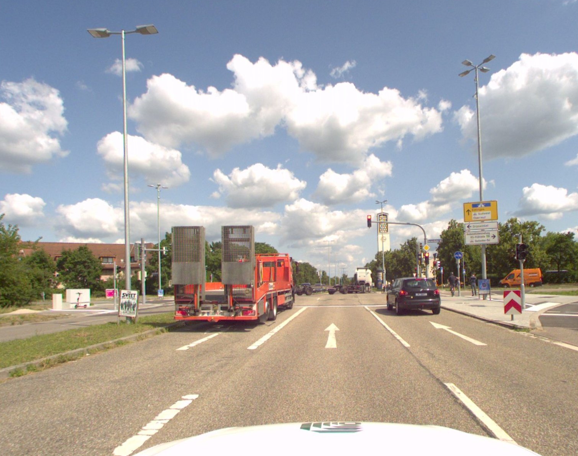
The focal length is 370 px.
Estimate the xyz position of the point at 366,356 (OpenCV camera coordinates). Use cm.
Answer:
(154, 249, 698)

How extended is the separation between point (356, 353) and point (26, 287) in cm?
3317

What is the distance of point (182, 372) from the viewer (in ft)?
20.4

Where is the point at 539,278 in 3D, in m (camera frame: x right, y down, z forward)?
(30.48, 5.95, 42.05)

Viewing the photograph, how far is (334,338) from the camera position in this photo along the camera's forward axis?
942cm

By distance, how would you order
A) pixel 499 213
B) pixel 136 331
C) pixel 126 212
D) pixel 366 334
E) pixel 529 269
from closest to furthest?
pixel 366 334
pixel 136 331
pixel 126 212
pixel 499 213
pixel 529 269

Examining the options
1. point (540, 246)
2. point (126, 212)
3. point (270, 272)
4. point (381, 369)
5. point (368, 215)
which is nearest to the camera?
point (381, 369)

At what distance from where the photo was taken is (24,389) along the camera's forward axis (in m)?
5.59

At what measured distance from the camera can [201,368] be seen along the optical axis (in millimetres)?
6486

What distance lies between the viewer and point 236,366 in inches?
259

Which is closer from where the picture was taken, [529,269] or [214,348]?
[214,348]

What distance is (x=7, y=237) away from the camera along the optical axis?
26095mm

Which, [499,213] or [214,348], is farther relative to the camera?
[499,213]

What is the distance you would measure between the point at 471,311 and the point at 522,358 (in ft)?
29.9

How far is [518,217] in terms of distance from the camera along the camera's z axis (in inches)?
1963

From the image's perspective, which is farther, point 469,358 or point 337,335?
point 337,335

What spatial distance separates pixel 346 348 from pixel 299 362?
1636mm

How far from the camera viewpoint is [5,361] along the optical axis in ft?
23.1

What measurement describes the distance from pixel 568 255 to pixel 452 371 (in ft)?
191

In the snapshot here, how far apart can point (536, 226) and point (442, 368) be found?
2110 inches

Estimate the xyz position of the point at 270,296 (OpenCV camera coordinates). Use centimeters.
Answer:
(-64, 246, 1346)

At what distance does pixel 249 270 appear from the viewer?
11128 mm

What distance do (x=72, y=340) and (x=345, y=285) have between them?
1566 inches
